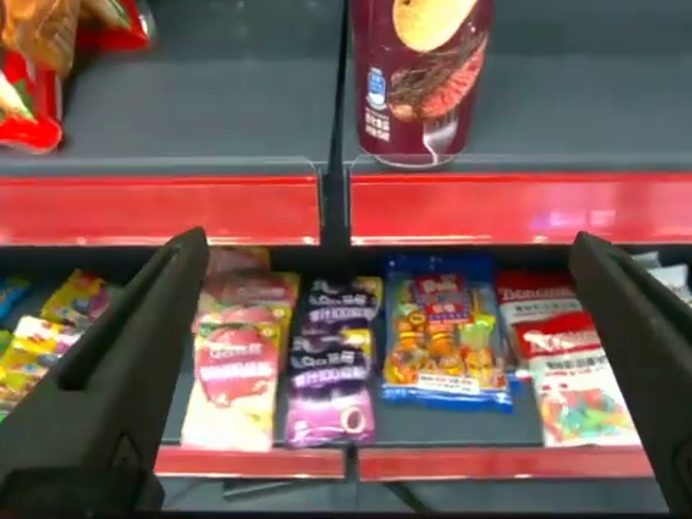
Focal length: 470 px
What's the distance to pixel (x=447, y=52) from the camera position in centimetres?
21 centimeters
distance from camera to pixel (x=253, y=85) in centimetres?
32 centimeters
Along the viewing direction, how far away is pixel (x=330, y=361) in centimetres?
60 centimeters
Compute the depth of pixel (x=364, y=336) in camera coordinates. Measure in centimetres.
62 centimeters
